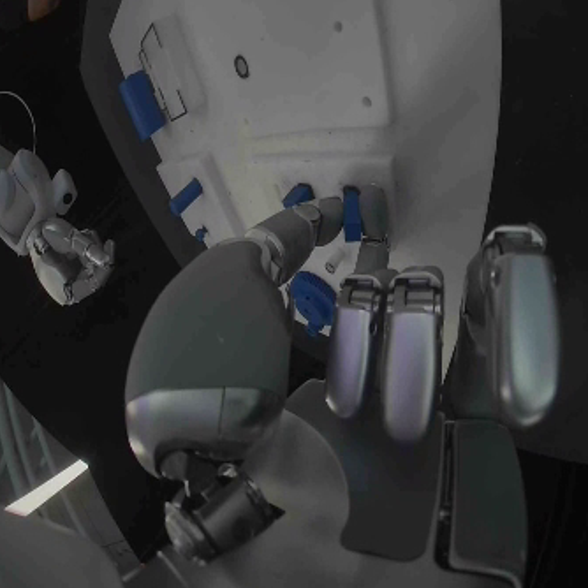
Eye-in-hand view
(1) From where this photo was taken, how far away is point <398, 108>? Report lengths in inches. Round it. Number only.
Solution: 3
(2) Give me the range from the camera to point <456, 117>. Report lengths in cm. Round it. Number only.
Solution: 7
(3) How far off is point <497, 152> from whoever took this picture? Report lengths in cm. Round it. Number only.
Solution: 7
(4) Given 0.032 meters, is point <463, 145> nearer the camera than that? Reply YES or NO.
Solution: NO
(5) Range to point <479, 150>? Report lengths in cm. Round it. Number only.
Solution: 8
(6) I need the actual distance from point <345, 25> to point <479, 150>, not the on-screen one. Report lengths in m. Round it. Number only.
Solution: 0.07
